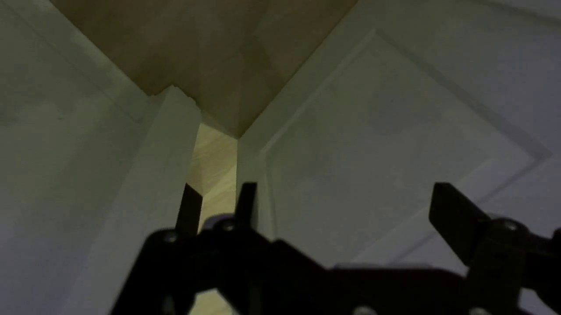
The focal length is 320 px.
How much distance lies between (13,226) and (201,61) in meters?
0.745

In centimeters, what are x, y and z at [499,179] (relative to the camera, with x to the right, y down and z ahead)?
(24.5, 2.3, 36.3)

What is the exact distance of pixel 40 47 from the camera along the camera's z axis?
2.723ft

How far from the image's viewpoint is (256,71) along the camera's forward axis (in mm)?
1150

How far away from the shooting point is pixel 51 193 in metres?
0.642

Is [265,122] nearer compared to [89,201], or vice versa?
[89,201]

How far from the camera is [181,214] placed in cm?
120.0

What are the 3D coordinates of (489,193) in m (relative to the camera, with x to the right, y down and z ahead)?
(0.233, 0.039, 0.363)

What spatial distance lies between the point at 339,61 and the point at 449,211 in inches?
31.59

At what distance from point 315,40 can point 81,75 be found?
0.725 m

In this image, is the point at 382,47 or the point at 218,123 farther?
the point at 218,123

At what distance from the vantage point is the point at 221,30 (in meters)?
1.052

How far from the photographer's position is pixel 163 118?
0.951m

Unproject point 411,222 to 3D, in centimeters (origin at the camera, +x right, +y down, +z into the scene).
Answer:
(16.6, 8.2, 41.5)

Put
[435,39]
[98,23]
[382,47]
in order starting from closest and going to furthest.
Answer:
[435,39] < [382,47] < [98,23]

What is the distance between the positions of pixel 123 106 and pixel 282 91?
1.728 ft

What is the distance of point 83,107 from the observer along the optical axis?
2.804ft

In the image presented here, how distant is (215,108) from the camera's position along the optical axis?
122.9cm

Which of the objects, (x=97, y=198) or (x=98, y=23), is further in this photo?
(x=98, y=23)

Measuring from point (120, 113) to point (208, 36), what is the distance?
0.375 meters

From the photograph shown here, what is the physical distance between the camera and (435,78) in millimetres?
552

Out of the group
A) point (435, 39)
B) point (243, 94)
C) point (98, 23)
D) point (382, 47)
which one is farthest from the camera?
point (243, 94)

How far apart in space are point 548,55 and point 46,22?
1.134 meters
